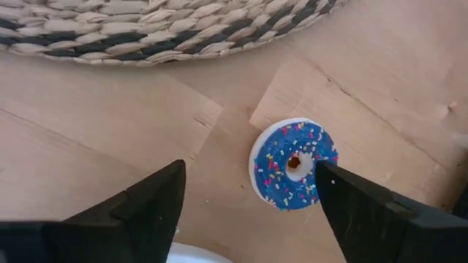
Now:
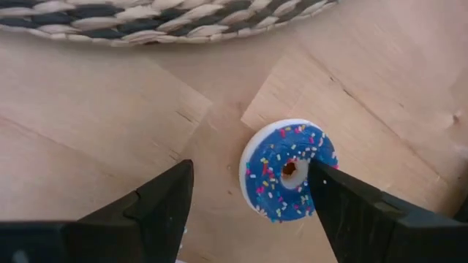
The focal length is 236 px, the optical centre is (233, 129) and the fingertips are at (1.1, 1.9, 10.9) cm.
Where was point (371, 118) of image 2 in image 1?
[368, 114]
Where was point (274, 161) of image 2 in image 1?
[278, 156]
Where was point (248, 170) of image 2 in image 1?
[256, 165]
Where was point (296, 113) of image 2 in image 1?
[298, 113]
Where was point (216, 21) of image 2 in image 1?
[224, 38]
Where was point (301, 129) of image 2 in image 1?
[301, 126]
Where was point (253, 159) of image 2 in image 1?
[260, 155]
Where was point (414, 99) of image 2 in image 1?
[409, 94]
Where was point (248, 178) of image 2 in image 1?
[257, 172]
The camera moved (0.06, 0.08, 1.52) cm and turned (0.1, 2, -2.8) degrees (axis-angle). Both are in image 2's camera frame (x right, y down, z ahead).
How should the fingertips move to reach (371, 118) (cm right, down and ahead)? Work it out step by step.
Match in image 1: (368, 114)
Lens distortion: small
Corrected for the turn = (368, 114) rotated by (-0.1, -2, 2.8) degrees = (358, 121)
Shift in x = 358 - 371 = -13 px
Pixels from centre = 358 - 233 = 125 px
Depth = (focal length * move right - pixels from centre * move ahead) / shift = (236 * 0.06 - 125 * 1.52) / (-13) = (14.16 - 190) / (-13) = -175.84 / (-13) = 13.5 cm
Right of the camera = (x - centre x) * depth / focal length = (371 - 233) * 13.5 / 236 = 7.9 cm
Down from the camera = (y - centre y) * depth / focal length = (118 - 129) * 13.5 / 236 = -0.6 cm
From the fingertips = (right, down, depth) - fingertips = (7.9, -0.6, 13.5) - (1.1, 1.9, 10.9) = (6.8, -2.5, 2.6) cm
Between the fingers? no
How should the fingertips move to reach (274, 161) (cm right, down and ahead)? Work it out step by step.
Match in image 1: (278, 156)
Lens distortion: small
Corrected for the turn = (278, 156) rotated by (-0.1, -2, 2.8) degrees = (268, 158)
Shift in x = 268 - 274 = -6 px, too small to triangulate
Depth: about 10.5 cm
Right of the camera = (x - centre x) * depth / focal length = (274 - 233) * 10.5 / 236 = 1.8 cm
Down from the camera = (y - centre y) * depth / focal length = (161 - 129) * 10.5 / 236 = 1.4 cm
From the fingertips = (right, down, depth) - fingertips = (1.8, 1.4, 10.5) - (1.1, 1.9, 10.9) = (0.7, -0.5, -0.4) cm
Between the fingers? yes
